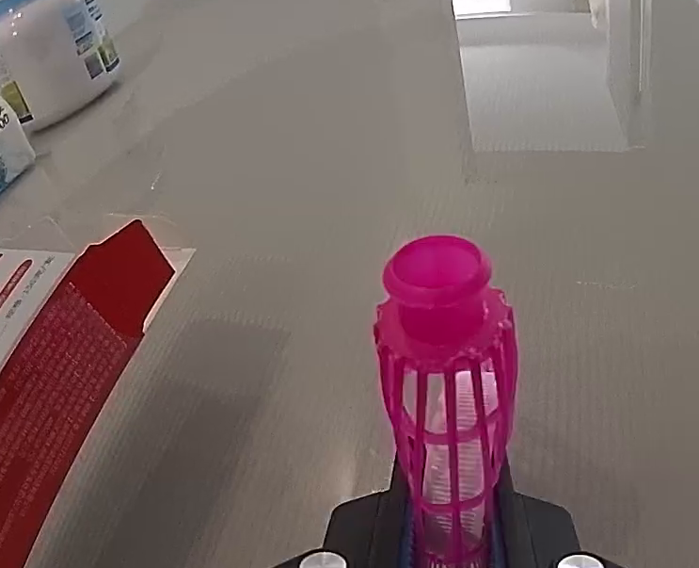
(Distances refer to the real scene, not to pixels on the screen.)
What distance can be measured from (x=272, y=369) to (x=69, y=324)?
0.085 meters

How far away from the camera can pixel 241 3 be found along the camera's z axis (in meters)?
0.735

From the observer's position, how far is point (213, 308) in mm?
244

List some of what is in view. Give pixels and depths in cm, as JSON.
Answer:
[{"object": "pink plastic shuttlecock", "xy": [450, 397], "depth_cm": 8.0}]

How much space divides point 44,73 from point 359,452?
1.755 ft

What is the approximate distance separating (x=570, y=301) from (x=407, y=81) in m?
0.233

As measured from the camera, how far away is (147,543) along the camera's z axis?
0.166m

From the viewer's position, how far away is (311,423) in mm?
185

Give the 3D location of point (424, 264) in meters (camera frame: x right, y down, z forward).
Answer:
(0.010, -0.003, 0.080)

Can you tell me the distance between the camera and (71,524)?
0.178 meters

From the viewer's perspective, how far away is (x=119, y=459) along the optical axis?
19.5cm

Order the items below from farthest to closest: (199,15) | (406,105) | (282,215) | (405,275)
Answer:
(199,15)
(406,105)
(282,215)
(405,275)

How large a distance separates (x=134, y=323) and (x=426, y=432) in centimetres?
10.9

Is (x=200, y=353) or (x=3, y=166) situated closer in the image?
(x=200, y=353)

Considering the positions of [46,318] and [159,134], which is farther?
[159,134]

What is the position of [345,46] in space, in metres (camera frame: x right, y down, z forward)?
(-0.009, -0.200, 0.462)

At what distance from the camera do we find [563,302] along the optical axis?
19.4 centimetres

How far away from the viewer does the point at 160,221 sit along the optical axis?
12.40 inches
